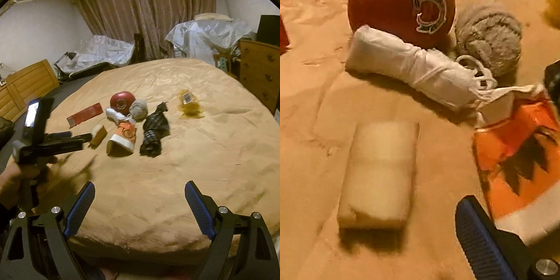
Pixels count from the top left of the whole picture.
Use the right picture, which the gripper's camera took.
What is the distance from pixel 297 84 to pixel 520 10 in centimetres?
24.7

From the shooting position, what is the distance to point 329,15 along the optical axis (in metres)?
0.263

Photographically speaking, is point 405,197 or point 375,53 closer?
point 405,197

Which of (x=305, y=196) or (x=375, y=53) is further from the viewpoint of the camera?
(x=375, y=53)

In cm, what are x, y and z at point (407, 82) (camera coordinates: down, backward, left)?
(-3.7, -20.2, 0.8)

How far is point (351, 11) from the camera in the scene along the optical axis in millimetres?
201

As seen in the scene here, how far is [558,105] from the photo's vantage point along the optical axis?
206 mm

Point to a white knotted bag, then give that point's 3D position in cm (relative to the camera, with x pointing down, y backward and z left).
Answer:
[410,67], at (-4.5, -19.3, 0.5)

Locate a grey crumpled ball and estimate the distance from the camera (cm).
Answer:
(490, 35), 20.9 cm

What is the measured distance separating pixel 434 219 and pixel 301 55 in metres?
0.154

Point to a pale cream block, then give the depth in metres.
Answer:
(381, 175), 0.144 metres

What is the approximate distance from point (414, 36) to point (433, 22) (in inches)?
0.62

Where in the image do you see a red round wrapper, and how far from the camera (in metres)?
(401,2), 0.190 metres

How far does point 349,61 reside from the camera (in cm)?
20.3

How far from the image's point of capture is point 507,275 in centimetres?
7.9

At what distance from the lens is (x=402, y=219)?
0.139 metres

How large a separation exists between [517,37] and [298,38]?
0.555 feet

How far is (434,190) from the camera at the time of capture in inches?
6.66

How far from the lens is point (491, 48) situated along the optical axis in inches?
8.26

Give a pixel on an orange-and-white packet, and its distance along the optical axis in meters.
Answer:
(530, 166), 0.153 meters

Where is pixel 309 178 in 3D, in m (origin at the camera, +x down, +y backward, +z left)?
(0.021, -0.161, 0.058)

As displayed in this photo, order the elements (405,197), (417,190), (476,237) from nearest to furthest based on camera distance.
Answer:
(476,237)
(405,197)
(417,190)
